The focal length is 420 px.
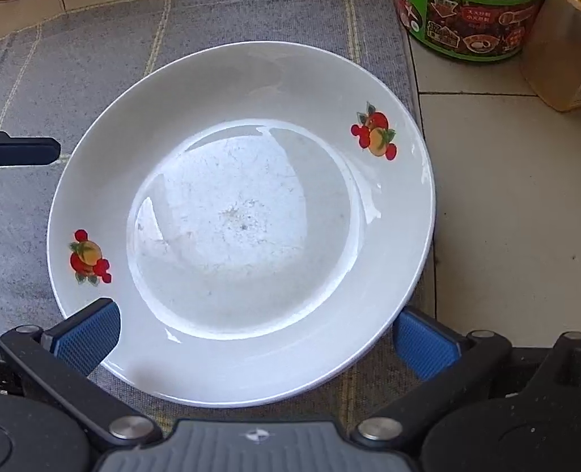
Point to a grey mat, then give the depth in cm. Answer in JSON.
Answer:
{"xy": [56, 46], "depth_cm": 30.8}

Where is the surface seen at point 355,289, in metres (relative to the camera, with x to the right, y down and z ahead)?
(0.025, 0.020, 0.158)

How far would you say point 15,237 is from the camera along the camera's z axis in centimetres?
24.7

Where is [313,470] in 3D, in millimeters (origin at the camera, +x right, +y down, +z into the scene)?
(4, 31, 50)

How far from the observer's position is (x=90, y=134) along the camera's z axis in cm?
18.6

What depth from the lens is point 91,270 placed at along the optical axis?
0.176 metres

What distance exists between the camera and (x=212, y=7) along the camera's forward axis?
28.6 centimetres

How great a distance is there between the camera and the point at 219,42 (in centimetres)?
27.1

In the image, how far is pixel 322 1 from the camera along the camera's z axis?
0.268 metres

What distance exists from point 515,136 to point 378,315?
153 mm

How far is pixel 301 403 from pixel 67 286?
11.8cm

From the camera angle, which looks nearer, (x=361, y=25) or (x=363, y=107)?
(x=363, y=107)

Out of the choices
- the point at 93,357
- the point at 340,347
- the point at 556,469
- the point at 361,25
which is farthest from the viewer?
the point at 361,25

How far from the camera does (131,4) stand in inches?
12.07

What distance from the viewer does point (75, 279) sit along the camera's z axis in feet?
0.552

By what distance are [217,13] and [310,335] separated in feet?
0.812

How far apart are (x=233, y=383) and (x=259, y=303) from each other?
0.037 meters

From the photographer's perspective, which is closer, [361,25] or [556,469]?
[556,469]
